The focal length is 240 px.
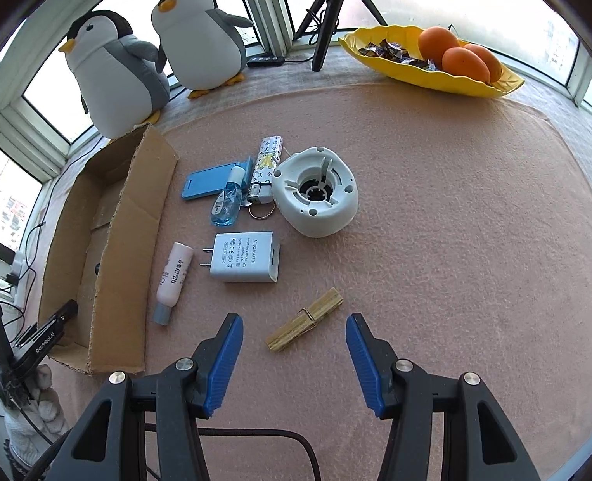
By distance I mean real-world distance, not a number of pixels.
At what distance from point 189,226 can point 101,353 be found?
0.469 ft

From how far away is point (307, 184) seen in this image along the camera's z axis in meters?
0.171

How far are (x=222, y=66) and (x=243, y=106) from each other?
106 mm

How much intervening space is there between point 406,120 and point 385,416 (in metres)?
0.269

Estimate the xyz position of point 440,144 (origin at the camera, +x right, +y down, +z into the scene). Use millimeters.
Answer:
(149, -102, 202)

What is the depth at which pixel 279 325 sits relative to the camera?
0.164 metres

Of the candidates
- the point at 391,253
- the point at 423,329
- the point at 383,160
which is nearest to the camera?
the point at 423,329

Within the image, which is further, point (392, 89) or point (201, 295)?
point (392, 89)

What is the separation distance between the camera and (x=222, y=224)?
198mm

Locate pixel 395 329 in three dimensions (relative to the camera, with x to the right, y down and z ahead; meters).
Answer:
(0.069, 0.060, 0.147)

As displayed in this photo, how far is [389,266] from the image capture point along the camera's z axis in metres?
0.165

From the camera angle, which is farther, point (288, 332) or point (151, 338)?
point (151, 338)

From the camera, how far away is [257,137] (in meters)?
0.249

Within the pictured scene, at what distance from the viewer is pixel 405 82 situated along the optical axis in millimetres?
255

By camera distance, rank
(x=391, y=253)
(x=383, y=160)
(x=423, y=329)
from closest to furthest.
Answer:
1. (x=423, y=329)
2. (x=391, y=253)
3. (x=383, y=160)

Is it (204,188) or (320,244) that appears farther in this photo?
(204,188)

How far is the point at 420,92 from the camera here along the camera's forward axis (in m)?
0.242

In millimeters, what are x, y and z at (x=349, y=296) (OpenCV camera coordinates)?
(38, 39, 163)

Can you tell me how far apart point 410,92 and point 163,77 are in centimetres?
40.9

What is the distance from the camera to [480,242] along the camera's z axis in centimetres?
15.6

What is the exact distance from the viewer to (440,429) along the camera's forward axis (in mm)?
106

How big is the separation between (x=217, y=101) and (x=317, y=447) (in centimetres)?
43.0

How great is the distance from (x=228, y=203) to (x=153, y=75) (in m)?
0.341
